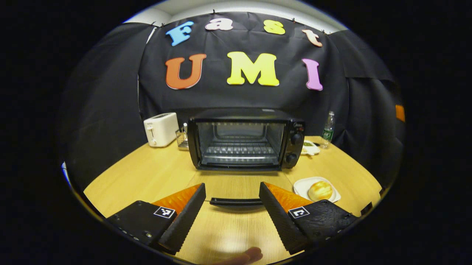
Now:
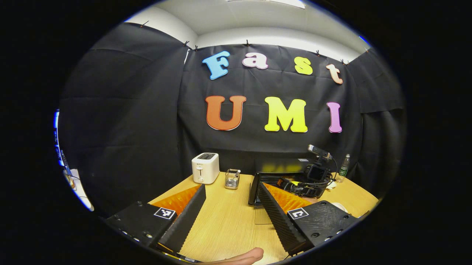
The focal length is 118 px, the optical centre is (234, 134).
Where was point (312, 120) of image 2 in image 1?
[285, 75]
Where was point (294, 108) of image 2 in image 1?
[262, 61]
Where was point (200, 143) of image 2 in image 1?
[161, 106]
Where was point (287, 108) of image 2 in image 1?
[253, 61]
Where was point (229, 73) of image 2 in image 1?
[191, 37]
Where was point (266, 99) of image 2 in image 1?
[228, 54]
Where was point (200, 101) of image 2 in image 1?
[160, 66]
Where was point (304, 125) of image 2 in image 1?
[274, 78]
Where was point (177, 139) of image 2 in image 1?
[141, 107]
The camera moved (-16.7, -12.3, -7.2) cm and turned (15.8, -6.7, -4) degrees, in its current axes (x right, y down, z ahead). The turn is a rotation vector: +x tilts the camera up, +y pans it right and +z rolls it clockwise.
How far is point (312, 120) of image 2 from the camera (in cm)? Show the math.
In image 1: (285, 75)
Lens distortion: too large to triangulate
Depth ≈ 78.1 cm
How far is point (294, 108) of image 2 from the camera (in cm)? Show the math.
In image 1: (262, 61)
Lens distortion: too large to triangulate
Depth ≈ 81.3 cm
